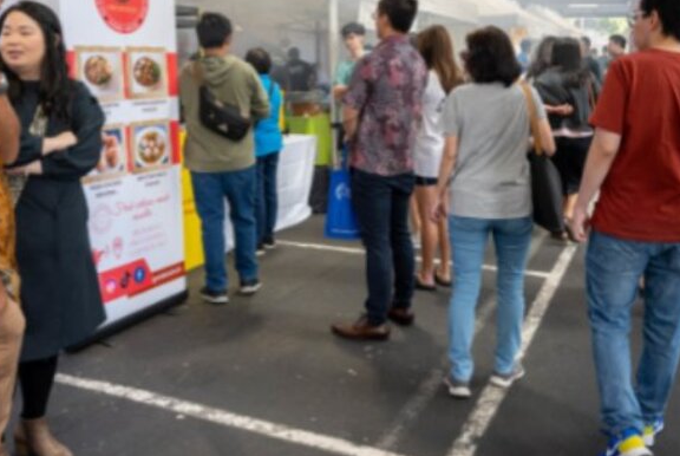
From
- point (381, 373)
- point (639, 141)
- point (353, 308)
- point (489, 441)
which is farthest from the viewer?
point (353, 308)

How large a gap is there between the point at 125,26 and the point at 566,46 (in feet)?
8.27

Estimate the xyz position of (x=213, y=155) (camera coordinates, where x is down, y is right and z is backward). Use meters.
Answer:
(-0.39, -0.68, -3.80)

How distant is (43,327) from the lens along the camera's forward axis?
218cm

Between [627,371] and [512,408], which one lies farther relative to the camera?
[512,408]

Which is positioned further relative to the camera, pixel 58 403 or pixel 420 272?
pixel 420 272

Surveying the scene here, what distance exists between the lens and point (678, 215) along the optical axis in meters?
2.19

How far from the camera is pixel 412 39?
161 inches

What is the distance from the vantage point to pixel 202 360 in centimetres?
322

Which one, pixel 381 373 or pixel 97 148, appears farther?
pixel 381 373

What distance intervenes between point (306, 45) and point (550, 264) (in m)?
6.09

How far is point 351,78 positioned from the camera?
3301mm

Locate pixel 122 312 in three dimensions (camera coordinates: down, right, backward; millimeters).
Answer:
(414, -1071, -3518)

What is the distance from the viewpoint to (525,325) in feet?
12.2

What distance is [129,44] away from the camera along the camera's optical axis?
338cm

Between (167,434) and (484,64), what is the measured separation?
1759mm

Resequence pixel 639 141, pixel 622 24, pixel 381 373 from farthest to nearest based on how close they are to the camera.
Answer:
pixel 622 24, pixel 381 373, pixel 639 141

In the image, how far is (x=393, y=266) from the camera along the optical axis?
12.2ft

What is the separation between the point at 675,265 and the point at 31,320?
1982 millimetres

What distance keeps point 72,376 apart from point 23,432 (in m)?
0.67

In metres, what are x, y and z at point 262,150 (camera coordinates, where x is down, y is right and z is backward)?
(-0.52, -0.52, -4.80)

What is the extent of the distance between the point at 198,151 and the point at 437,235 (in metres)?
1.66

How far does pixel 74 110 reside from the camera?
2.36 meters
